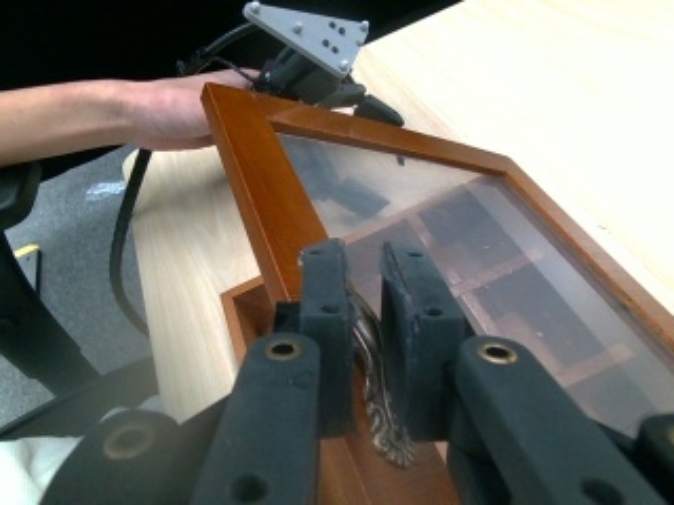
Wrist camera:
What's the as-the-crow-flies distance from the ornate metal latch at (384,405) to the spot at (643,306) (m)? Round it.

~0.21 m.

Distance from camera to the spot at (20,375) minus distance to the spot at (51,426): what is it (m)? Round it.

~0.69 m.

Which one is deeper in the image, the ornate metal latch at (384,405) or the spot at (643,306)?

The spot at (643,306).

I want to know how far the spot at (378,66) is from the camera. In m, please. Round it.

~0.48 m.

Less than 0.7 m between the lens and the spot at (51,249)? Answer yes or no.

No.

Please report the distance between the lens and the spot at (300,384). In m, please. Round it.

~0.06 m.

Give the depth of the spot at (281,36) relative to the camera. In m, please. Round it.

~0.28 m.

